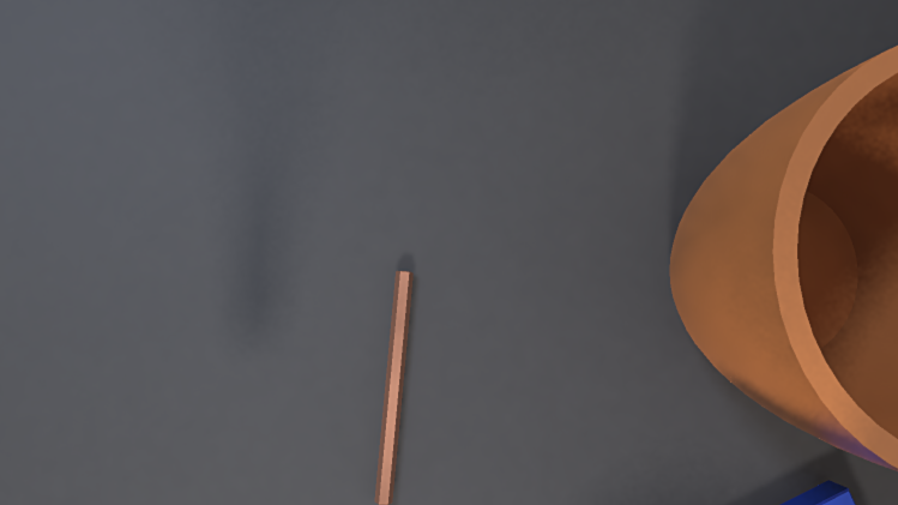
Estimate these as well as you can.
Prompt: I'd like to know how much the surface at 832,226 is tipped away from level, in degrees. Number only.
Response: 0

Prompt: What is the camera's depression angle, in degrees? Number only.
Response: 84

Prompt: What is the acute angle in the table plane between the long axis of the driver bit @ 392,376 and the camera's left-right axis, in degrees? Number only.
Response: 85

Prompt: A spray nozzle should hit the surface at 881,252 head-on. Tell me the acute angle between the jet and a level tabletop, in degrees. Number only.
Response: 19

